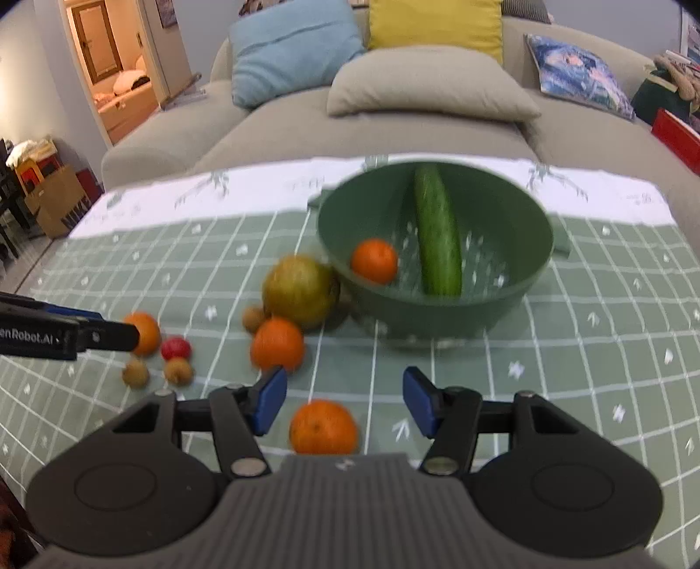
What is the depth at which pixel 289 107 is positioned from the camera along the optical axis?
0.75 meters

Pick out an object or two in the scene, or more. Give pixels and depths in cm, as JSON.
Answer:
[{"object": "small red fruit", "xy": [176, 348], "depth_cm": 27.6}, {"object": "small orange", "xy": [374, 261], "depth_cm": 29.5}, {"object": "yellow-green apple", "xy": [302, 291], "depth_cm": 25.6}, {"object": "beige sofa", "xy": [394, 127], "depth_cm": 57.6}, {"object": "green colander bowl", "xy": [503, 302], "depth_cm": 19.9}, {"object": "cucumber", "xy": [438, 237], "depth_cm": 27.7}]

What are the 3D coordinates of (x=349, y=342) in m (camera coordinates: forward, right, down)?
(0.282, 0.003, 0.041)

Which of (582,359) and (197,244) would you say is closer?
(582,359)

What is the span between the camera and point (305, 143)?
1.912 ft

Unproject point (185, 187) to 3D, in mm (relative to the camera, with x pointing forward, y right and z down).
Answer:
(546, -302, -203)

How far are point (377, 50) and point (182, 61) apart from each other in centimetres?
227.6

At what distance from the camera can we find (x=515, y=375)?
0.24 meters

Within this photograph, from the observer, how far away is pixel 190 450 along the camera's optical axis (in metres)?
0.23

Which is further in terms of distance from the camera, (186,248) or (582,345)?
(186,248)

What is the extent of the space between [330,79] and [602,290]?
926mm

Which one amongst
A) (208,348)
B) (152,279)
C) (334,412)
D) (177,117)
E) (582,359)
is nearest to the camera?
(334,412)

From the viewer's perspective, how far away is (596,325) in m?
0.25

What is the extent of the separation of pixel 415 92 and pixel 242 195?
1.327ft

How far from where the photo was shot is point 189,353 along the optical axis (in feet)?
0.93

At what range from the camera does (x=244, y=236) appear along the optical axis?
1.331 feet

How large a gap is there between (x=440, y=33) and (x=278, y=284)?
99.7 centimetres

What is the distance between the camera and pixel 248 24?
82.2cm
